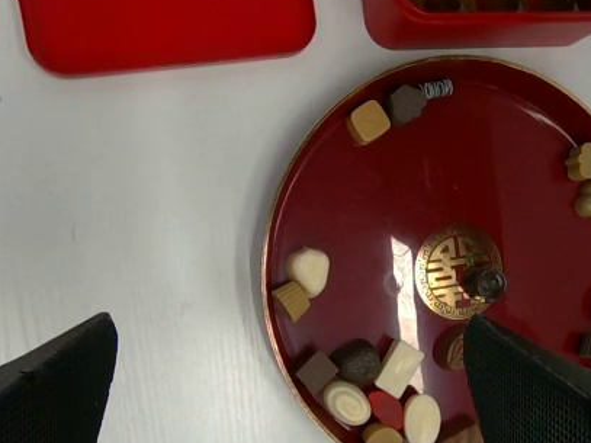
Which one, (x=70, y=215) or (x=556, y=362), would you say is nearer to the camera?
(x=556, y=362)

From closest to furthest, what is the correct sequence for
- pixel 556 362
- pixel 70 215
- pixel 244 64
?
pixel 556 362 < pixel 70 215 < pixel 244 64

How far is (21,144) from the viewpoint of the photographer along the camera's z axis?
1.180 ft

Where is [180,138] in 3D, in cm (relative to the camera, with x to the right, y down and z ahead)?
(-7.5, -5.4, 38.1)

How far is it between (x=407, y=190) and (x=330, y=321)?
0.355 ft

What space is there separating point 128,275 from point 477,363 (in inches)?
10.93

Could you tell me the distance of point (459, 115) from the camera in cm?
42.1

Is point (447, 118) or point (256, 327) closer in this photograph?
point (256, 327)

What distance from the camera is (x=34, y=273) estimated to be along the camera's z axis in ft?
1.171

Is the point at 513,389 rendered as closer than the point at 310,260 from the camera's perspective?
Yes

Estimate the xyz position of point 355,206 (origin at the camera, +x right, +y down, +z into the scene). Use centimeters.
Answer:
(4.2, -1.0, 40.1)

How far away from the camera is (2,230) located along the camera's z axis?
0.355 meters

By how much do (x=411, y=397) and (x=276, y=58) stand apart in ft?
0.829

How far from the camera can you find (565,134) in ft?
1.439

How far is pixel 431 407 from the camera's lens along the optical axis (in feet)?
1.280

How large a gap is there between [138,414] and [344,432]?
0.138m

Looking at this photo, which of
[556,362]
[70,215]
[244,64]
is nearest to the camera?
[556,362]

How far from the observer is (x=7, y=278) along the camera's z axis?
0.354 metres

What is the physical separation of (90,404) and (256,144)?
28.0 centimetres

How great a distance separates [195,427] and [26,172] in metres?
0.197

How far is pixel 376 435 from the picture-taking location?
380 mm

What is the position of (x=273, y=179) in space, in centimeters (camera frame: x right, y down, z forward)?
(-1.5, -2.8, 39.3)

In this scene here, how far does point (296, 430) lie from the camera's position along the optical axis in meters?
0.388
